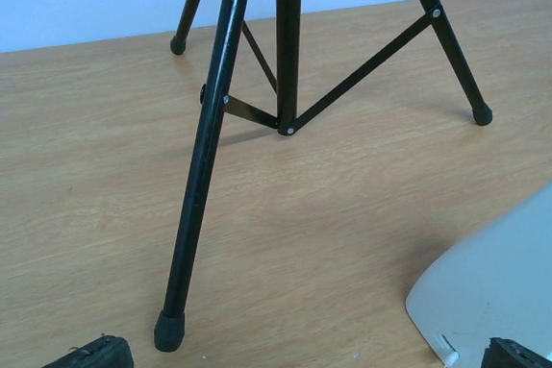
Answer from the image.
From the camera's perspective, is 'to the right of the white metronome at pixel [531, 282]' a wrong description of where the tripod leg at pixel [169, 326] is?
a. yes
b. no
a
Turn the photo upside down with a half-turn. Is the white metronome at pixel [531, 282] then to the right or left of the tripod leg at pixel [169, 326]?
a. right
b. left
b
